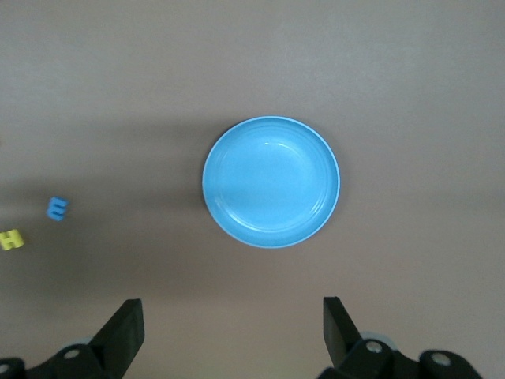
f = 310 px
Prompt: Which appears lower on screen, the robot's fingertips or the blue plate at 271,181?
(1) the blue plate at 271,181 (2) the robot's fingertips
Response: 2

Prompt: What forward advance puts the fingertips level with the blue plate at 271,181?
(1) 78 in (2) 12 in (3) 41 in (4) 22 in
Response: 2

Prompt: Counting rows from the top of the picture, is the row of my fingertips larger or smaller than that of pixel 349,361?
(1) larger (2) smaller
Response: 2

